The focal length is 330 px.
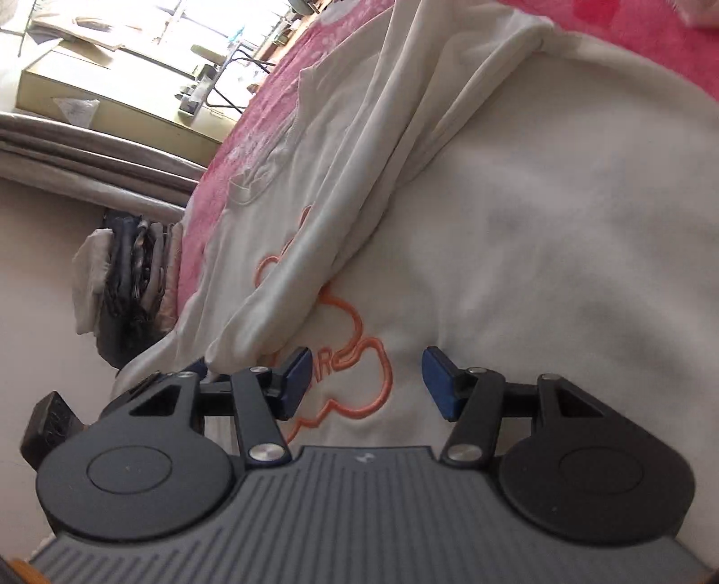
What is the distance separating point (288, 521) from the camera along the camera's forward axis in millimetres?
43

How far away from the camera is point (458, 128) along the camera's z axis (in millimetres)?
189

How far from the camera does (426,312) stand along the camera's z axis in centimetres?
18.3

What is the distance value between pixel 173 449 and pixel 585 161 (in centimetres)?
19.1

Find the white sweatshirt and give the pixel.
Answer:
(562,234)

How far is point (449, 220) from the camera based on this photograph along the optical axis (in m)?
0.185

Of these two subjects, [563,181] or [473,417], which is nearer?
[473,417]

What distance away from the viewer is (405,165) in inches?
8.23

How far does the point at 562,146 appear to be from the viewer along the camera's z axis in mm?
141

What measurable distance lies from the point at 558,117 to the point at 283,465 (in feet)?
0.636

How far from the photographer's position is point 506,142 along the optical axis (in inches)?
6.54

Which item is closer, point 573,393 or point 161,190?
point 573,393

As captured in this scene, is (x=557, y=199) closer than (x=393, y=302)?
Yes

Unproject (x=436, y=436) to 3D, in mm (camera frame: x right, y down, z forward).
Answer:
(34, 75, 152)

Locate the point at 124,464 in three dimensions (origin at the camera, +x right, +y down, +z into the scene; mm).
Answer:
(-49, 36, 47)

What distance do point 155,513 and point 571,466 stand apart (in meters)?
0.076

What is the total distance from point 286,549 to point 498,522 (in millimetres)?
33

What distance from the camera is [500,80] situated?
0.550 ft
